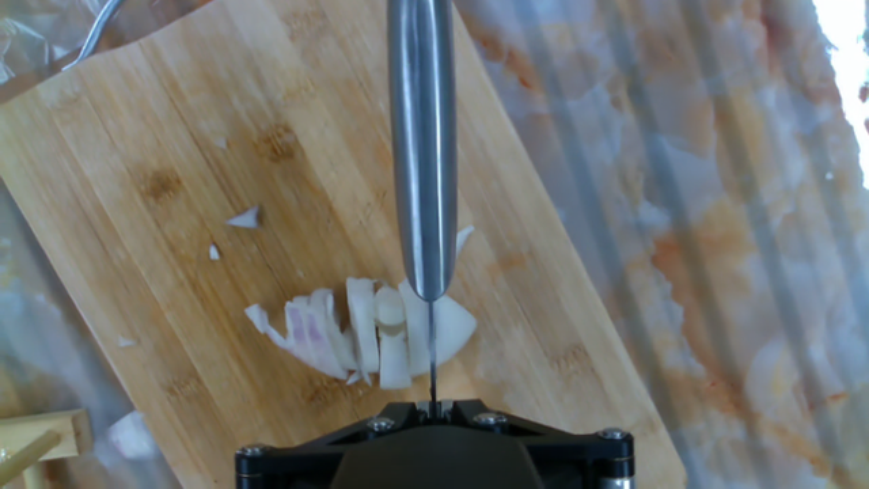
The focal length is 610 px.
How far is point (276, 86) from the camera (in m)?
0.300
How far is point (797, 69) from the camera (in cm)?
32.0
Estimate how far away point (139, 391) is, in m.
0.316
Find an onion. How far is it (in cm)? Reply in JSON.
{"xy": [360, 285], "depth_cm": 30.1}
